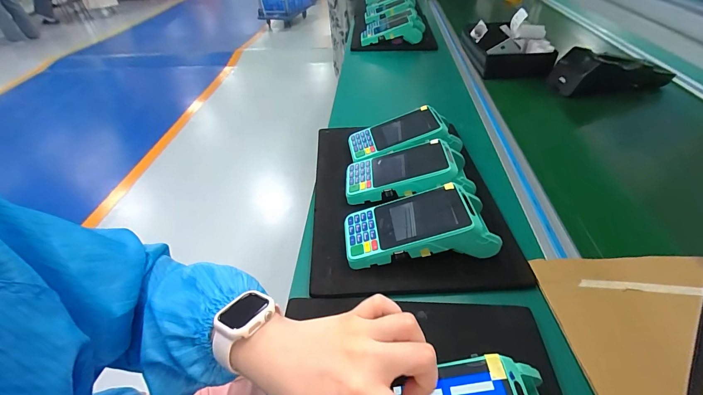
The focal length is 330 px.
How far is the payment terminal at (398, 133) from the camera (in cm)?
53.2
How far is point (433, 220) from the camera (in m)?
0.356
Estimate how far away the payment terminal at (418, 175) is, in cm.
45.7
